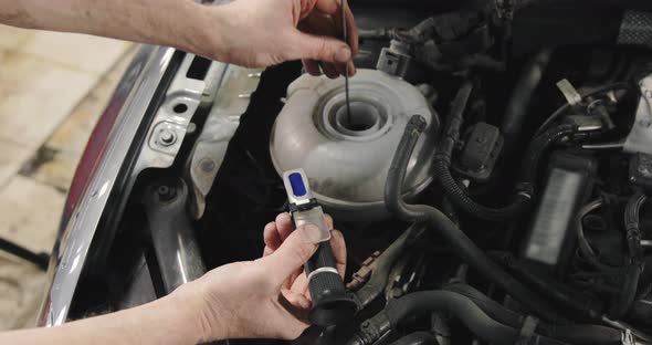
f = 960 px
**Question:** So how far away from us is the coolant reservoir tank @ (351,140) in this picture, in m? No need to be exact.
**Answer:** 1.04 m, roughly.

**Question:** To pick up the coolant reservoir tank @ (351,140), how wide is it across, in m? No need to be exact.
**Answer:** roughly 0.18 m

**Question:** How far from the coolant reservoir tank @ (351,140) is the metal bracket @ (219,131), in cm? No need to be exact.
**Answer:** My estimate is 16 cm.

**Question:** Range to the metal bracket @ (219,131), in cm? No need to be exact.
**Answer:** About 110 cm from the camera.

